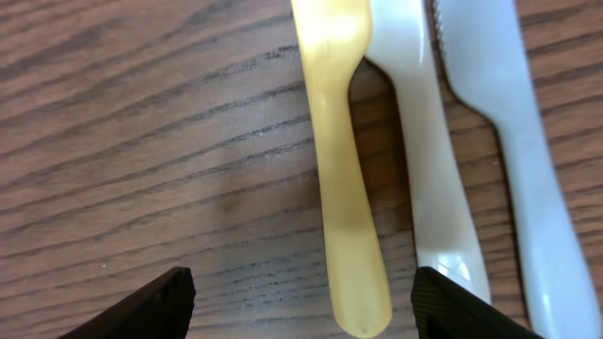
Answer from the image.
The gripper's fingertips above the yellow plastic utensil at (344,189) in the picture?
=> No
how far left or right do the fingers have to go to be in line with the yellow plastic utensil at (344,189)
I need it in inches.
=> Right: 0.6 inches
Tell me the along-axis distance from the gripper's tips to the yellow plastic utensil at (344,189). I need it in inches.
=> 0.9 inches
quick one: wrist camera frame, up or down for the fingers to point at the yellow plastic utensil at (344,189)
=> Up
